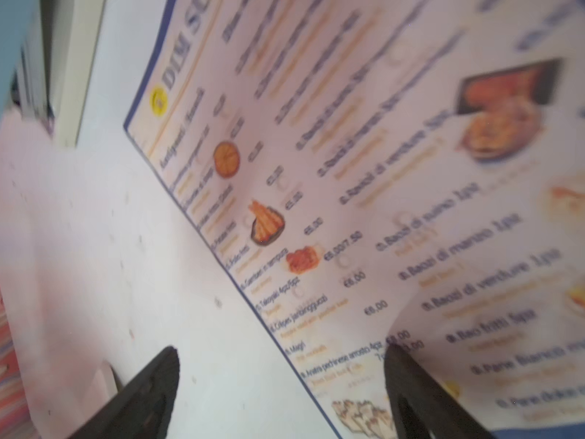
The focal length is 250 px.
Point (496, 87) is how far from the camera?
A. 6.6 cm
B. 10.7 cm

A.

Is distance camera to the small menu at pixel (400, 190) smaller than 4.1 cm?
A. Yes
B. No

B.

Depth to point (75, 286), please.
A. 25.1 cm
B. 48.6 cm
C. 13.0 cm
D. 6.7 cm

A.

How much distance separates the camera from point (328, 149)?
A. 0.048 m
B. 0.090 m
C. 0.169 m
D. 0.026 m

B.

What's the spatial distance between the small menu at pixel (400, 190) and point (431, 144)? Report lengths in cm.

1.6 cm

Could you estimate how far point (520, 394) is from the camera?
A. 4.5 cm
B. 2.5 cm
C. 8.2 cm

C.

